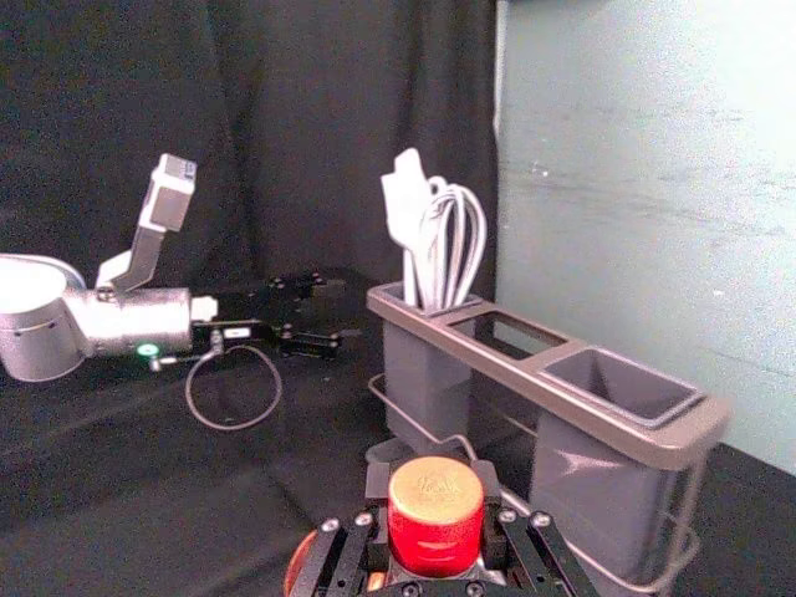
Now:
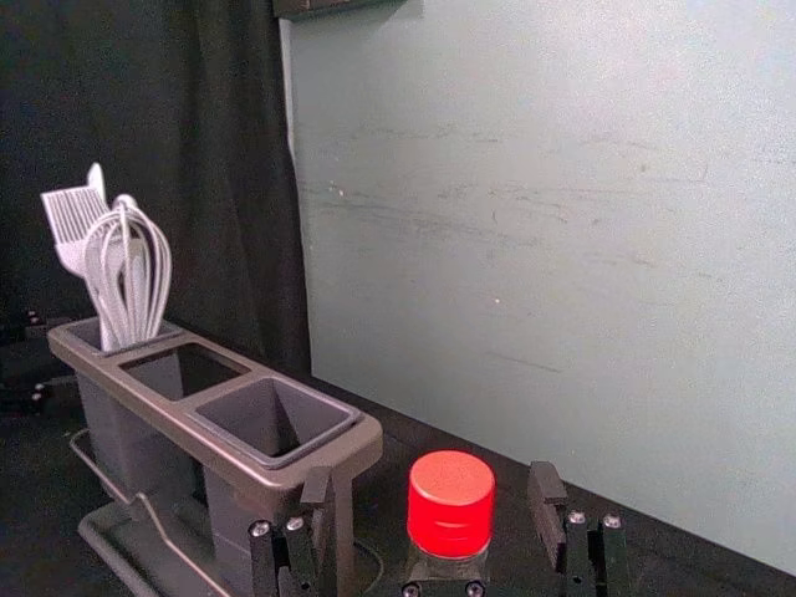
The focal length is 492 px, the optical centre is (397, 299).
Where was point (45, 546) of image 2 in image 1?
[339, 464]
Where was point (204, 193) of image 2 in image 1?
hidden
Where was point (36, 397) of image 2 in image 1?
[334, 345]
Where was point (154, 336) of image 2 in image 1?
[462, 302]
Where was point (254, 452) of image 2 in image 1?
[625, 412]
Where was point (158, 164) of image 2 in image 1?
[377, 144]
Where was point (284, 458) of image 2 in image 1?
[658, 420]
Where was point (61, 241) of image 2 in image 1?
[392, 216]
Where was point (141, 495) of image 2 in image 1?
[460, 437]
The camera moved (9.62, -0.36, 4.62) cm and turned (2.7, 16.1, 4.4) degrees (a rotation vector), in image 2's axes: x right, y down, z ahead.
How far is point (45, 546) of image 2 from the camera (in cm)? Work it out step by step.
Match in image 1: (339, 464)
Lens distortion: small
Without the rotation = (339, 464) rotated by (-2.7, -16.1, -4.4) degrees = (203, 514)
Parallax in x = 203 − 45 = 158 px
Pixels from centre = 203 − 397 = -194 px
Depth = (focal length × move right − pixels from centre × move ahead) / parallax = (492 × 9.62 − (-194) × 4.62) / 158 = (4733.04 − (-896.28)) / 158 = 5629.32 / 158 = 35.6 cm
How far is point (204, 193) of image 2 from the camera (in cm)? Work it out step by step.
Match in image 1: hidden, so can't triangulate
Estimated depth ≈ 87.9 cm
